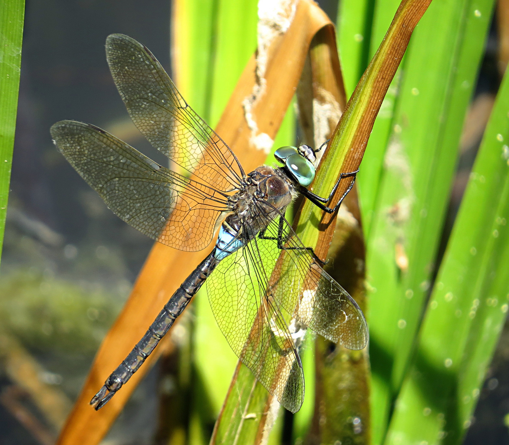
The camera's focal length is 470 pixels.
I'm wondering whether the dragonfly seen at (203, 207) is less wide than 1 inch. no
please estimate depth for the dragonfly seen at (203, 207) 4.0 inches
